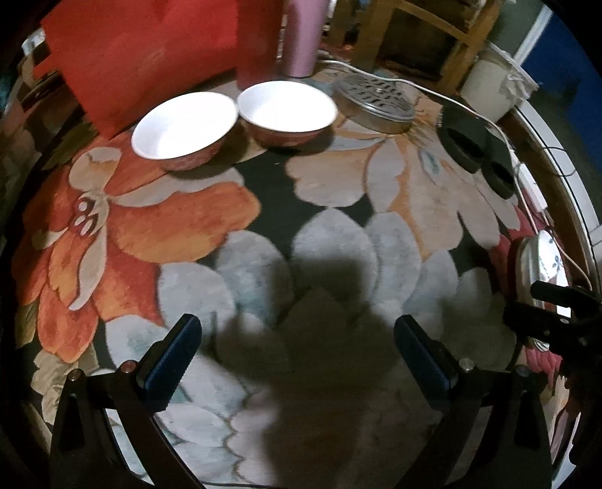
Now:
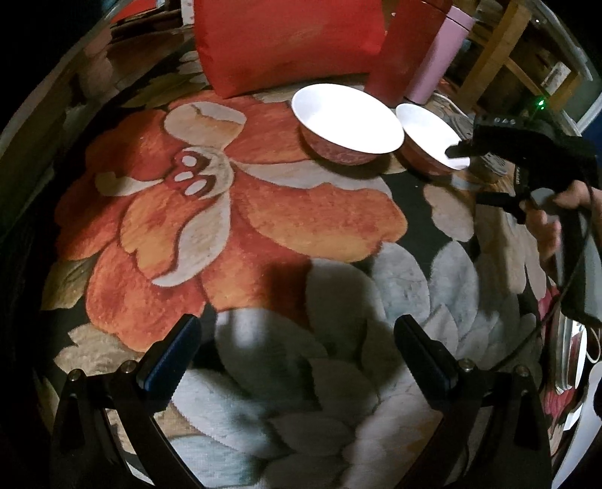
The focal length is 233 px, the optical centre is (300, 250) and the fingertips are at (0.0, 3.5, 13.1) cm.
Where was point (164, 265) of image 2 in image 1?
[73, 293]
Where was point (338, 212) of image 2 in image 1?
[185, 216]
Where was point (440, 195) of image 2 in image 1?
[309, 164]
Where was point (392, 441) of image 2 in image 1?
[282, 436]
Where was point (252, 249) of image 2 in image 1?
[121, 267]
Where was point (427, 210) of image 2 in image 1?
[290, 185]
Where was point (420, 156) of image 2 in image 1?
[268, 133]
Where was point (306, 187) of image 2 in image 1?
[158, 201]
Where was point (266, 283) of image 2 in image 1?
[131, 293]
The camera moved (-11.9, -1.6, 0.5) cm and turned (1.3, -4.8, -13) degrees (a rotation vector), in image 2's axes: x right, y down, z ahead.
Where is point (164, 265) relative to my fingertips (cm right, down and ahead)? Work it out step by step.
Match in image 1: (73, 293)
Lens distortion: too large to triangulate
Estimated depth ≈ 16.6 cm
Right of the camera ≈ -11.0 cm
Down from the camera ≈ 1.1 cm
Offset = (right, down, depth) - fingertips = (-11.0, 1.1, 16.6) - (0.0, 3.5, 13.1) = (-11.0, -2.4, 3.5) cm
Between the fingers? no
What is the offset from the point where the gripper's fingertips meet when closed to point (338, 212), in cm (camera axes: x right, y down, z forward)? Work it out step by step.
Match in image 1: (185, 216)
Lens distortion: too large to triangulate
Estimated depth ≈ 20.8 cm
Right of the camera ≈ 3.5 cm
Down from the camera ≈ -3.5 cm
Offset = (right, down, depth) - fingertips = (3.5, -3.5, 20.8) - (0.0, 3.5, 13.1) = (3.5, -7.0, 7.7) cm
Between the fingers? no
